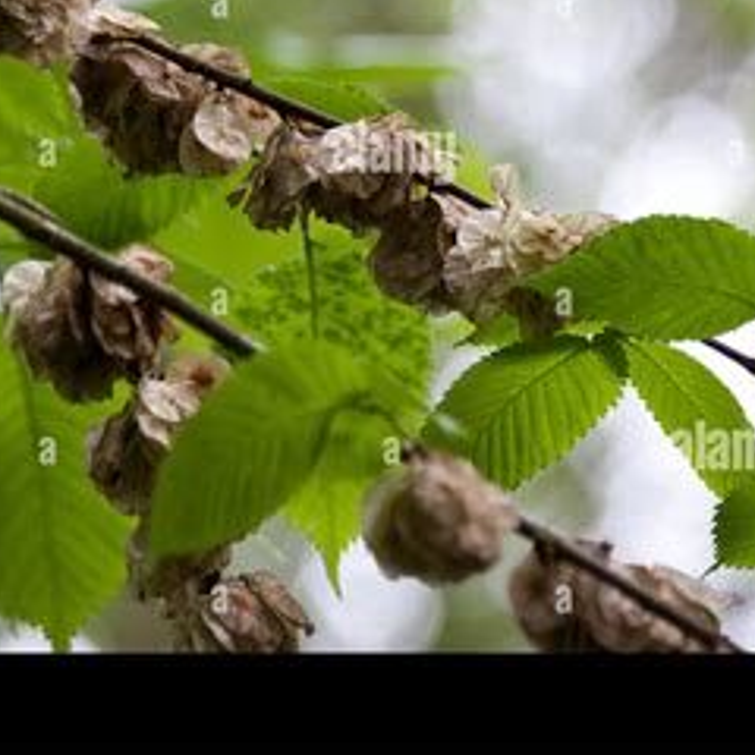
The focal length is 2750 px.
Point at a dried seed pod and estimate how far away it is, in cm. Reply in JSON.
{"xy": [341, 174], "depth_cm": 49.4}
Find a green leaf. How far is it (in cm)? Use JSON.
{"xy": [17, 492], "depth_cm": 53.2}
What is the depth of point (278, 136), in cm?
50.4
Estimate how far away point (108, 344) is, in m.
0.483
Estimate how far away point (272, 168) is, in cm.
50.1
